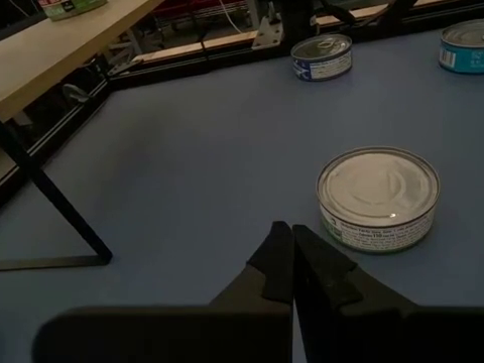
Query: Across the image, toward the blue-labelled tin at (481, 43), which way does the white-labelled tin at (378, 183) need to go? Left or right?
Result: right
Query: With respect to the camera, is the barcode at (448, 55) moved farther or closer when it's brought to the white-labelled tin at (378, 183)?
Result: closer
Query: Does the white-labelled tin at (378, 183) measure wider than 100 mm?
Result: no
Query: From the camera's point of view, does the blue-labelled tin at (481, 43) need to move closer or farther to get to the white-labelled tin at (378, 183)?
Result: closer
